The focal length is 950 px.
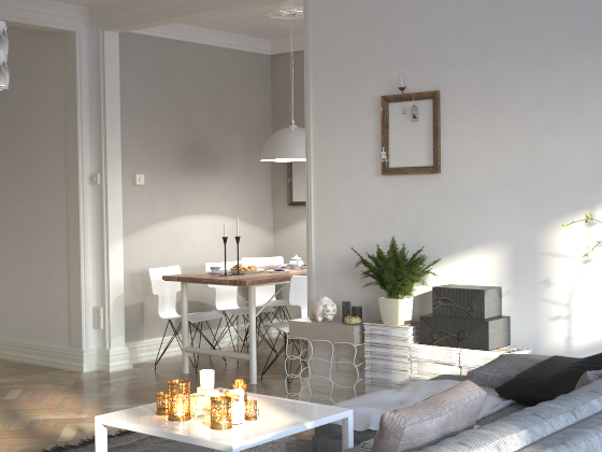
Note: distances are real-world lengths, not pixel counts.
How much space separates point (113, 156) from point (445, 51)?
3.02 metres

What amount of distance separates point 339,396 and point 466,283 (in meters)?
1.15

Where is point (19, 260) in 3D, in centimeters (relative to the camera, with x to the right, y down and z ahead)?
(-232, 29, 782)

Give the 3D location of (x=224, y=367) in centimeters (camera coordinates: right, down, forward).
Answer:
(-60, 111, 745)

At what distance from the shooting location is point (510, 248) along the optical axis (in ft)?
17.0

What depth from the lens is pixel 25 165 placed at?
7735 millimetres

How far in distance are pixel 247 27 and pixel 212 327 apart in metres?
2.63

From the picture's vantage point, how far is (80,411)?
19.5 ft

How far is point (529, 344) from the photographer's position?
5.13m

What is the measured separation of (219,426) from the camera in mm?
3350

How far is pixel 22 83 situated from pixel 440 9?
12.6 ft

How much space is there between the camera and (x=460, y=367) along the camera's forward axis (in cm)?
514

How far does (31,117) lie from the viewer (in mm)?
7658

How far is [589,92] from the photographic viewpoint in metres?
4.88

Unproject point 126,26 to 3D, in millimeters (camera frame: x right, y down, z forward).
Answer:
(-1304, -1488, 7104)

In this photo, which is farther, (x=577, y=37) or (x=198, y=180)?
(x=198, y=180)

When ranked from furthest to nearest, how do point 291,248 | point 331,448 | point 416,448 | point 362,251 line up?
point 291,248, point 362,251, point 331,448, point 416,448

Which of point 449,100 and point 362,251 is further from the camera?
point 362,251

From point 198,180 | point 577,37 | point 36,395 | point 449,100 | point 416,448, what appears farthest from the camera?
point 198,180

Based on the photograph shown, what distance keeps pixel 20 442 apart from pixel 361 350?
6.74ft

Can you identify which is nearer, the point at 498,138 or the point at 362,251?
the point at 498,138

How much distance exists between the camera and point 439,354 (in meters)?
5.18

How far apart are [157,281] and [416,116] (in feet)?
9.40
